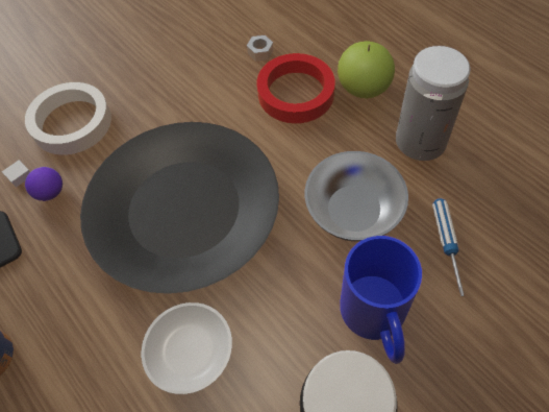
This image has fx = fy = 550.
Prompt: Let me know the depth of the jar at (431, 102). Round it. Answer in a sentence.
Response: The distance between the lens and the jar at (431, 102) is 23 inches.

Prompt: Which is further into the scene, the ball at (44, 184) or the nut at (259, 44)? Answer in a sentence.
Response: Out of the ball at (44, 184) and the nut at (259, 44), the one further from the camera is the nut.

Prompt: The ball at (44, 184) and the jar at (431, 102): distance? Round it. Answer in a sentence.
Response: The jar at (431, 102) lies at a distance from the ball at (44, 184) of about 17 inches.

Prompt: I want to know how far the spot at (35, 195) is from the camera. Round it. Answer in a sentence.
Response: From the viewpoint of this photo, the spot at (35, 195) is 26 inches away.

